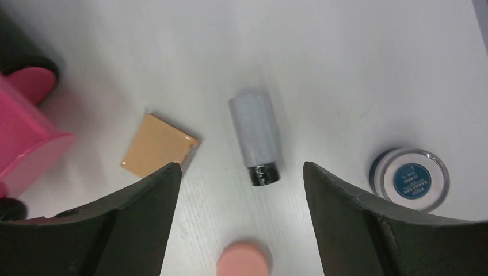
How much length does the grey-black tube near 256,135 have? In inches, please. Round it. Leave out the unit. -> 4
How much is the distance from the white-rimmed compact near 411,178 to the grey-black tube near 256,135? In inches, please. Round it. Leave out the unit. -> 6
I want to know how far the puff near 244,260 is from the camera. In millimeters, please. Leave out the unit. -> 259
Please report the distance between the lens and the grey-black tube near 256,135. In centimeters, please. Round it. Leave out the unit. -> 24
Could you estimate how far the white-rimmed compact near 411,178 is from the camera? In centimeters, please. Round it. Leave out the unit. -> 23
